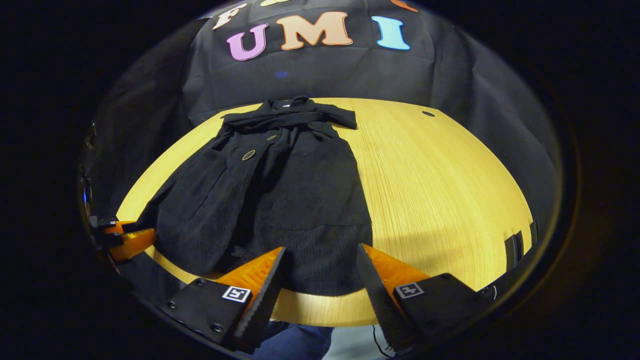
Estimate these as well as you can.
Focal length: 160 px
Measure how much further back the table near <440, 190> is relative to the point at <289, 313>.
(A) 8.9 cm
(B) 26.6 cm
(C) 5.2 cm
(D) 15.4 cm
(A)
Would the point at <346, 104> be farther from the viewpoint than the point at <271, 210>?
(A) No
(B) Yes
(B)
Say the depth of the coat near <280, 200>.
(A) 19.5 cm
(B) 10.3 cm
(A)
Q: distance between the table near <440, 190> and the coat near <280, 200>?
(A) 23.0 cm
(B) 40.1 cm
(C) 13.1 cm
(A)
distance from the point at <346, 104> to the point at <453, 150>?
(A) 63.8 cm
(B) 40.5 cm
(C) 25.7 cm
(D) 16.3 cm
(B)
